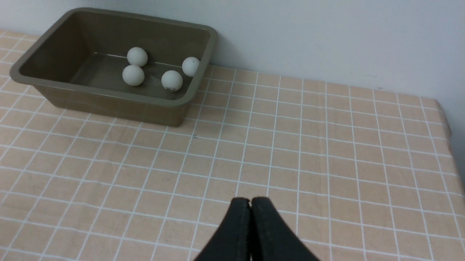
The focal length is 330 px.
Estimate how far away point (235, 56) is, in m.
0.685
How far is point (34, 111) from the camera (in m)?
0.597
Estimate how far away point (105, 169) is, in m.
0.526
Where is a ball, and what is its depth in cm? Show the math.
Location: (133, 73)
Edges: (130, 85), (136, 66)
Size in pixels = √((136 - 130)² + (85 - 66)²) = 20 px
True size ≈ 3.9 cm
Depth = focal length × true size / size in pixels = 330 × 3.9 / 20 = 64.3 cm
